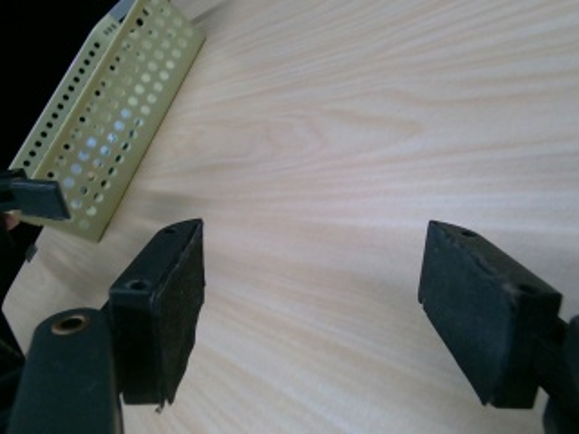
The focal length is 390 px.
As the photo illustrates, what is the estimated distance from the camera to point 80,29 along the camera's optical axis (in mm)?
933

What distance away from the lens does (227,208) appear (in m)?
0.263

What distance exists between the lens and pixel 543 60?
157 millimetres

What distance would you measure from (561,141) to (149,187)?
32.5 centimetres

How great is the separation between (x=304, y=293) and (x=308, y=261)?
0.017 m

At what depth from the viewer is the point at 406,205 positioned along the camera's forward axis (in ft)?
0.558

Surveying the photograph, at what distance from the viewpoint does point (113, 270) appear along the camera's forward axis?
0.345 m

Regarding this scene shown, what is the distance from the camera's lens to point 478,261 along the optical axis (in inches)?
3.05

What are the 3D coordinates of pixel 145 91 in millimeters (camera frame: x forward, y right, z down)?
(410, -153, -133)

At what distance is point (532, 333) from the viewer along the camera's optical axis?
0.067m

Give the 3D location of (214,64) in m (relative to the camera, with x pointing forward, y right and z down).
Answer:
(0.399, -0.077, -0.157)

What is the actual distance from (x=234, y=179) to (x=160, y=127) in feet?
0.648

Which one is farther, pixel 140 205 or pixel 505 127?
pixel 140 205

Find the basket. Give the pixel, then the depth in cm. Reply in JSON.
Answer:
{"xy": [109, 116], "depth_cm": 38.8}

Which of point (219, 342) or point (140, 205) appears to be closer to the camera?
point (219, 342)

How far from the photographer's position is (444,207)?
15.8 centimetres

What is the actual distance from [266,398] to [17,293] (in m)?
0.517

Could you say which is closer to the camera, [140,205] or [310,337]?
[310,337]
